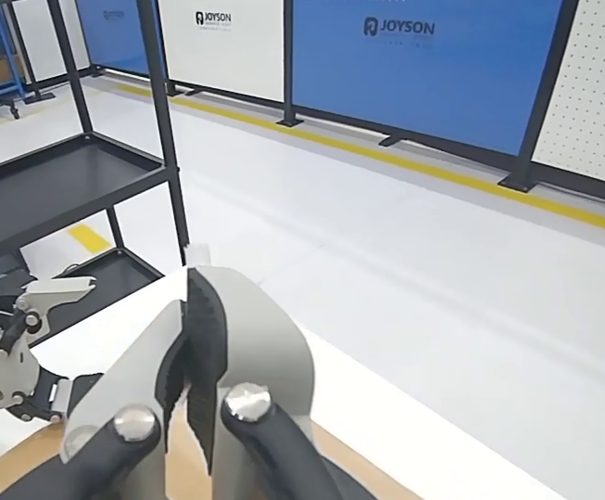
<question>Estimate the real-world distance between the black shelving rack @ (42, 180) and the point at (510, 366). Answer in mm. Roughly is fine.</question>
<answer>1330 millimeters</answer>
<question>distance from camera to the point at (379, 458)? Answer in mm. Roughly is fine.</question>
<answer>497 millimeters</answer>
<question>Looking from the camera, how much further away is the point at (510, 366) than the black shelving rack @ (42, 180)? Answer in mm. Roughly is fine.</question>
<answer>586 millimeters</answer>
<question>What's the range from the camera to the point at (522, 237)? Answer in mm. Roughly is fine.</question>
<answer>1944 millimeters</answer>
